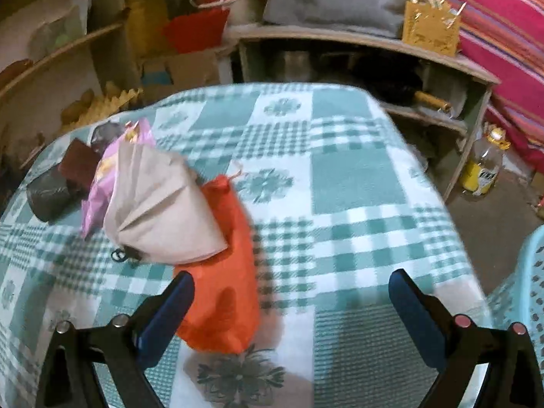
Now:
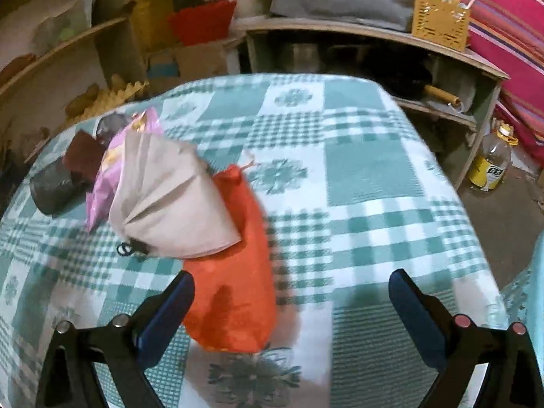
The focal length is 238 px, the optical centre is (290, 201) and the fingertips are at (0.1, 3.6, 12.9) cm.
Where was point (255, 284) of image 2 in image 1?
[241, 289]
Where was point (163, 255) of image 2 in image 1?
[155, 262]
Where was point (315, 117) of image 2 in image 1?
[302, 126]
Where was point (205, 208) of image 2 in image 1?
[194, 217]
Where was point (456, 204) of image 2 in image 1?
[439, 211]
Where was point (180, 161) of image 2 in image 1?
[171, 172]
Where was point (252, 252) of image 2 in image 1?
[238, 259]
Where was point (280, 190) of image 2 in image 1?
[266, 199]
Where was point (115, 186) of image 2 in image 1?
[109, 195]
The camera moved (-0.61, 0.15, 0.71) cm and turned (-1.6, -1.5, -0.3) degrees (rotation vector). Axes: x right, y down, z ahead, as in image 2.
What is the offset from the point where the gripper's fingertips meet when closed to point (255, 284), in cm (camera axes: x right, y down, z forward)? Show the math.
Same point in image 1: (241, 289)
Lens distortion: small
Without the rotation = (241, 289) rotated by (1.6, 1.5, 0.3) degrees = (247, 281)
Shift in x = 247 - 255 = -8 px, too small to triangulate
Depth by eye: about 12.5 cm
Right of the camera: about -2.0 cm
Down from the camera: about 4.6 cm
From the fingertips = (right, down, depth) - fingertips = (-2.0, 4.6, 12.5) - (0.1, 3.6, 12.9) = (-2.1, 1.0, -0.4) cm
Between the fingers? maybe
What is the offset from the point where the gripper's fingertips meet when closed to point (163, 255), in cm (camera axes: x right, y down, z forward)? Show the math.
Same point in image 1: (155, 262)
Lens distortion: too large to triangulate
Depth by eye: about 14.7 cm
Right of the camera: about -8.9 cm
Down from the camera: about 3.8 cm
From the fingertips = (right, down, depth) - fingertips = (-8.9, 3.8, 14.7) - (0.1, 3.6, 12.9) = (-9.0, 0.2, 1.8) cm
Between the fingers? no
